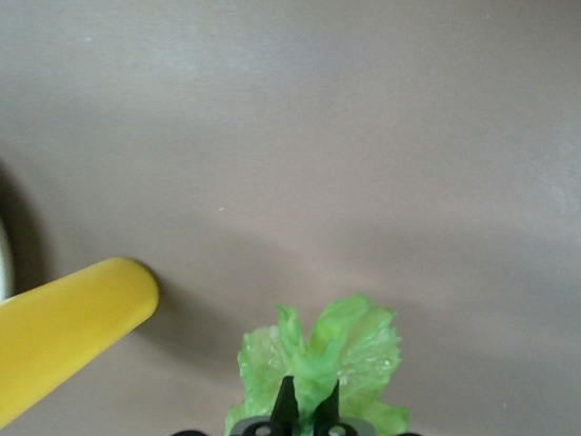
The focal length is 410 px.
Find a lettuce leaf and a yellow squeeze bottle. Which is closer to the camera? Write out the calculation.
Lettuce leaf: at (352, 347), depth ≈ 15.4 cm
Yellow squeeze bottle: at (59, 323), depth ≈ 19.2 cm
Comparison: 15.4 < 19.2
Closer: lettuce leaf
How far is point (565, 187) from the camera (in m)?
0.245
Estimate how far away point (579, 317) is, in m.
0.263
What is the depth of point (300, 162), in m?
0.247
